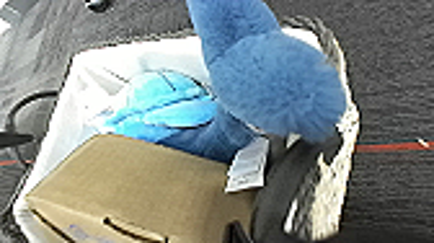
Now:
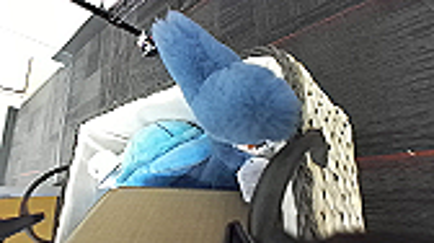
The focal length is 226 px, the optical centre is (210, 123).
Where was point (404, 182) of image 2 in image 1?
[410, 187]
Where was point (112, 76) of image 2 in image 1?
[54, 36]
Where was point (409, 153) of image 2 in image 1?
[421, 144]
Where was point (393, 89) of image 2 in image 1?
[403, 42]
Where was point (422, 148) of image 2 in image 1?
out of view
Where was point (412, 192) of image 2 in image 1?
[423, 205]
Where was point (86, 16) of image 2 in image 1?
out of view
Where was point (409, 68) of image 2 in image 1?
[430, 11]
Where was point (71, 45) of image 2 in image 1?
[17, 1]
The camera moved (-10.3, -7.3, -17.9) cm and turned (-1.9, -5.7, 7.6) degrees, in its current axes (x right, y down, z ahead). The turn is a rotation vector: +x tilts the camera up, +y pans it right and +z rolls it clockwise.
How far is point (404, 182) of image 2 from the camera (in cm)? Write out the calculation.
Match in image 1: (410, 187)
Lens distortion: small
Without the rotation = (410, 187) rotated by (1.9, 5.7, -7.6) degrees = (460, 154)
Shift in x = 460 − 404 = 56 px
Pixels from centre = 460 − 210 = 250 px
Depth = (focal length × move right − pixels from centre × move ahead) / shift = (226 × (-10.3) − 250 × (-17.9)) / 56 = (-2327.8 − (-4475)) / 56 = 2147.2 / 56 = 38.3 cm
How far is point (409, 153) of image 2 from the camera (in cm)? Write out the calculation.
Match in image 1: (421, 144)
Lens distortion: small
Without the rotation = (421, 144) rotated by (1.9, 5.7, -7.6) degrees = (468, 106)
Shift in x = 468 − 409 = 59 px
Pixels from centre = 468 − 210 = 258 px
Depth = (focal length × move right − pixels from centre × move ahead) / shift = (226 × (-10.3) − 258 × (-17.9)) / 59 = (-2327.8 − (-4618.2)) / 59 = 2290.4 / 59 = 38.8 cm
